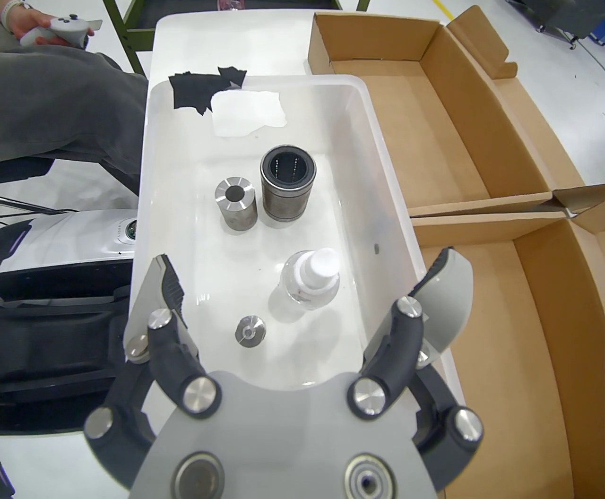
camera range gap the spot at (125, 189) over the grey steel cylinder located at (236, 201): 67.0 centimeters
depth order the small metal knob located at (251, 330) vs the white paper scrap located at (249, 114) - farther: the white paper scrap
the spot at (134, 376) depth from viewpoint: 7.5 centimeters
